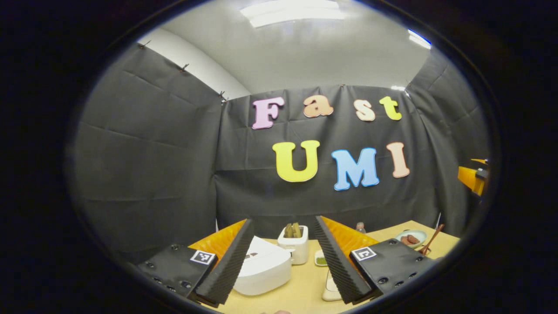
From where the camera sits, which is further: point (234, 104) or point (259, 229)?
point (234, 104)

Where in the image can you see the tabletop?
(301, 288)

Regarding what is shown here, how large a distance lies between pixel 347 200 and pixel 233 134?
3.707 ft

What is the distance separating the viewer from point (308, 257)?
1.788 feet

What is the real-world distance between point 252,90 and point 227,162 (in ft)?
8.579

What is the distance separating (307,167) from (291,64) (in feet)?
7.678

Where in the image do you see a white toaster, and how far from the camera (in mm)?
(295, 246), 494 mm

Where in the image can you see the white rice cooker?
(263, 270)

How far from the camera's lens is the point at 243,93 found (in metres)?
2.760

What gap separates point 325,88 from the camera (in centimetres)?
111.0

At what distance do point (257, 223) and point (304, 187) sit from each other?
1.551 ft

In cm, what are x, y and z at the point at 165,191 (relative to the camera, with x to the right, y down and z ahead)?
(-75.5, 24.2, 66.5)

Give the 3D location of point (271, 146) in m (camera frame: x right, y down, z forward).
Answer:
(-0.063, -0.111, 1.077)

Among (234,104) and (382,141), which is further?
(234,104)

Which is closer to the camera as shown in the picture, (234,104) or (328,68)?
(234,104)

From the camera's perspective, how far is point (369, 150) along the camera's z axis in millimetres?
884

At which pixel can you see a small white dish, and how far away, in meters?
(321,259), 0.486 meters

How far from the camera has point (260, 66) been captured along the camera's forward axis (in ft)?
6.936

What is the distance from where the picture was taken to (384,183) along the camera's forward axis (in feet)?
2.617

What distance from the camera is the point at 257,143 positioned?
1119 mm

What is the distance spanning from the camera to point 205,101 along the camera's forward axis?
1101 mm
